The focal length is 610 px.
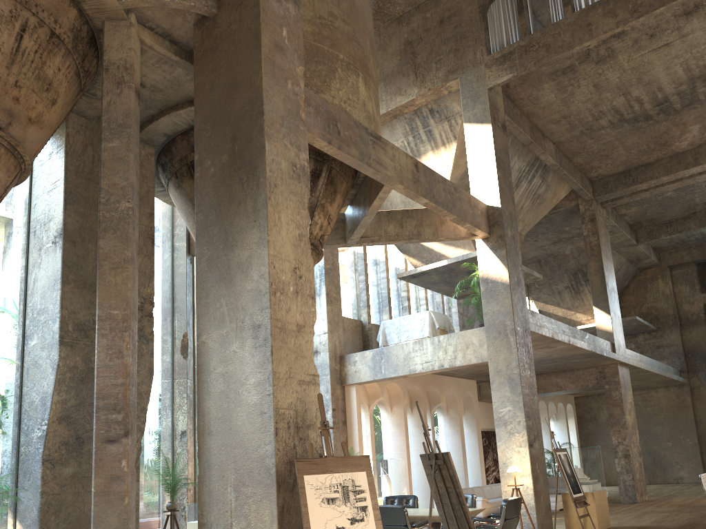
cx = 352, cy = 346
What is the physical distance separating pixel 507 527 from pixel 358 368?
21.1 ft

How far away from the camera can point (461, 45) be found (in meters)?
12.8

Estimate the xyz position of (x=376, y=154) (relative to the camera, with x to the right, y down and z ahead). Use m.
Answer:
(0.35, -2.86, 9.03)

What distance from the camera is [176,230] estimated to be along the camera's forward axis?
464 inches

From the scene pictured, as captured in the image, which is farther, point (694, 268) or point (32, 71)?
point (694, 268)

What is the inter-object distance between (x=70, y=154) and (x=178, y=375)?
14.7ft

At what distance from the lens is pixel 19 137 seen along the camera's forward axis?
20.6 ft

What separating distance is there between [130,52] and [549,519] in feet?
32.3

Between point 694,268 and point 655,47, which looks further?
point 694,268

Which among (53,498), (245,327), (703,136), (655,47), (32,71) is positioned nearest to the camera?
(245,327)

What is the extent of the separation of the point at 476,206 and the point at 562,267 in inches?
511

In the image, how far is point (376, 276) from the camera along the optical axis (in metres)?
54.5

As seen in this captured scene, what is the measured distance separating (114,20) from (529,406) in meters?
8.79

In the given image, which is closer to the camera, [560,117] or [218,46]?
[218,46]

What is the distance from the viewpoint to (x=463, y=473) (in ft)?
57.5

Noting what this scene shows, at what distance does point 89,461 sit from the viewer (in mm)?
7889

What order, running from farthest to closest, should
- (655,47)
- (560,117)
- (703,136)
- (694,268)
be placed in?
(694,268), (703,136), (560,117), (655,47)

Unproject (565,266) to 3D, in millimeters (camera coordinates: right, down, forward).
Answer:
(8107, -3041, 23169)

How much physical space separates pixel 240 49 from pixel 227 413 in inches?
146

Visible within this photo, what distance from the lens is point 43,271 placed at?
8.01 metres

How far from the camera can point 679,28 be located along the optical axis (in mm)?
11700

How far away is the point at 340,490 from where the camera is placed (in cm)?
509

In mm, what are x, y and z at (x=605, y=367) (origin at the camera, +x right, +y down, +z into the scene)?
(7195, 602, 17253)
